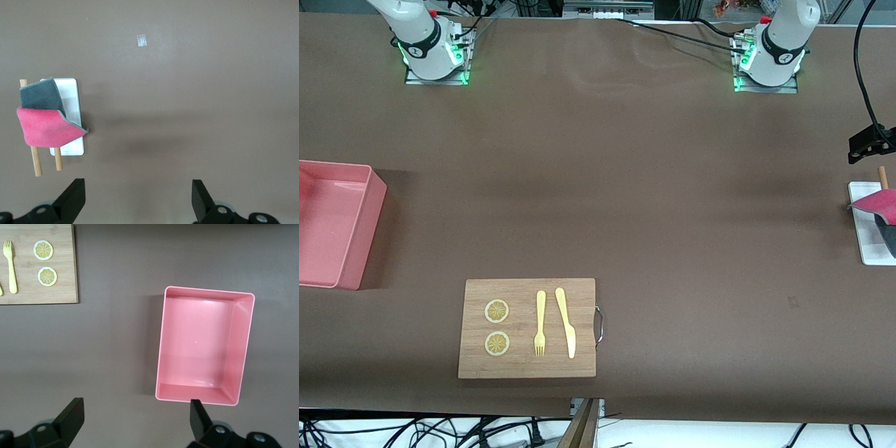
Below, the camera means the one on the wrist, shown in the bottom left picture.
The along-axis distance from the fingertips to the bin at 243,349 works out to 13.5 in.
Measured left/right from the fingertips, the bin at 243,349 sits 10.9 in right.
